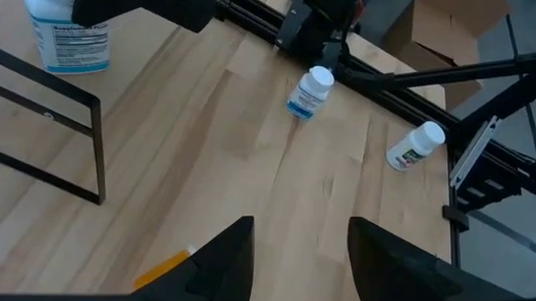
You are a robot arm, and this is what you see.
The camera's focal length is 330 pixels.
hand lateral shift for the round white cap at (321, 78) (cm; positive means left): -6
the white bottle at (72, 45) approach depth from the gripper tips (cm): 17
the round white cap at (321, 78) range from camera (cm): 50
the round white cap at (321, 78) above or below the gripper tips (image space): above
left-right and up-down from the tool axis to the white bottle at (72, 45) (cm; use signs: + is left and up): (16, 6)
